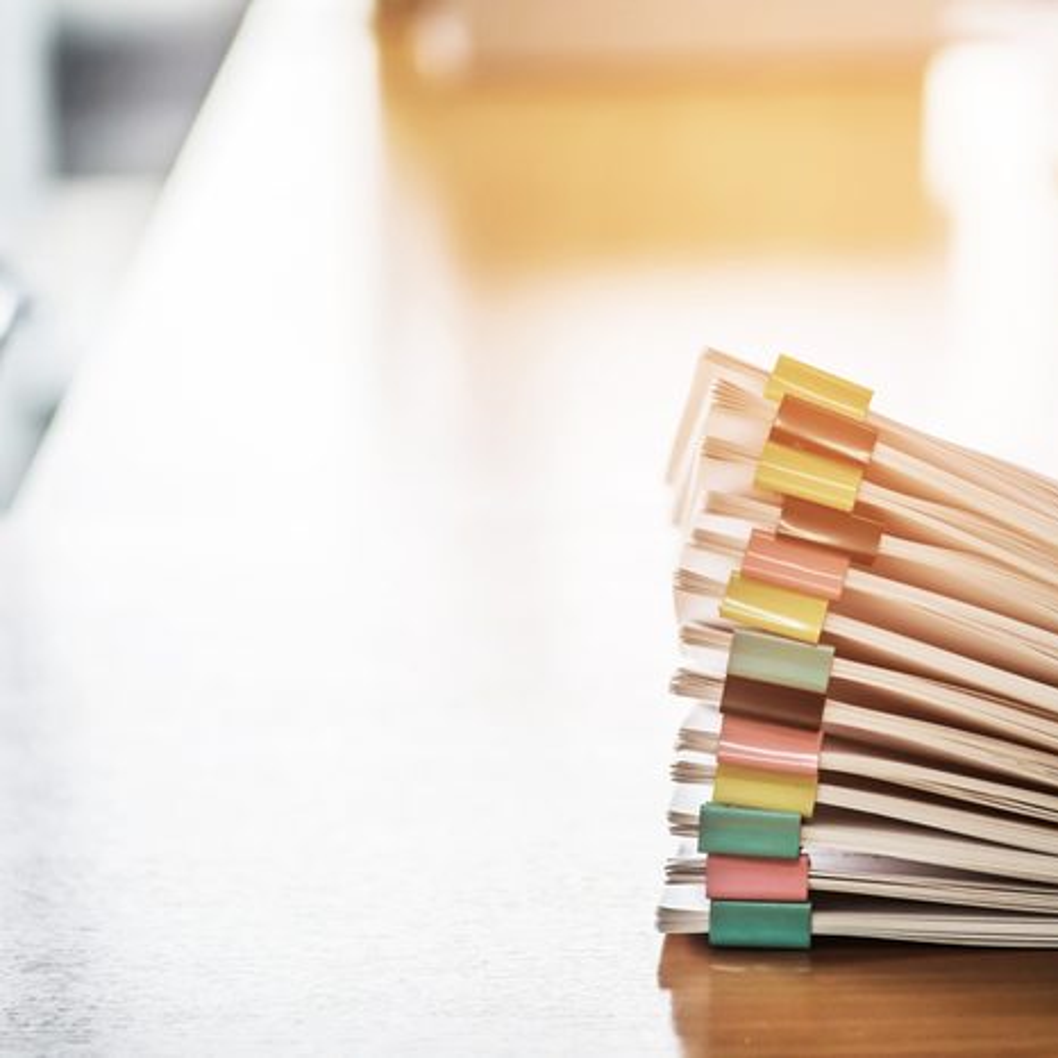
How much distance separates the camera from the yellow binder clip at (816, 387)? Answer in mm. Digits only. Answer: 791
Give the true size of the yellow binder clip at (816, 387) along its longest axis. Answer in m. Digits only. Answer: 0.025
